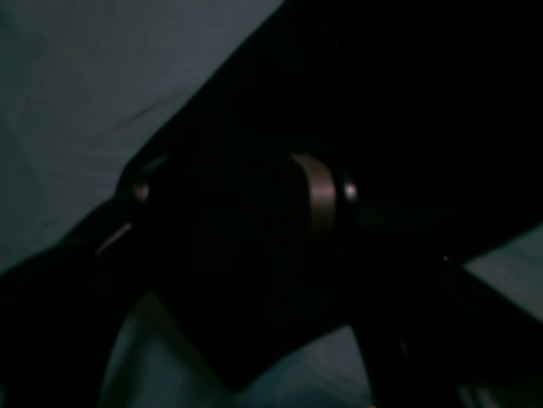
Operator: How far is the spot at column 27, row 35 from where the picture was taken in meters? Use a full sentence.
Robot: In this image, the depth of the spot at column 27, row 35 is roughly 0.219 meters.
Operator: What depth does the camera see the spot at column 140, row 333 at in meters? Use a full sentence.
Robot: The estimated depth of the spot at column 140, row 333 from the camera is 0.199 meters.
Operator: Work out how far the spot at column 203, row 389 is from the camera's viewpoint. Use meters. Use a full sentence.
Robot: The range from the camera to the spot at column 203, row 389 is 0.189 meters.
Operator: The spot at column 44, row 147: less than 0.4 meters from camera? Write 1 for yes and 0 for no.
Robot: 1
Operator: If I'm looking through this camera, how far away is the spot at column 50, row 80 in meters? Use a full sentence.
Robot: The spot at column 50, row 80 has a depth from the camera of 0.215 meters.
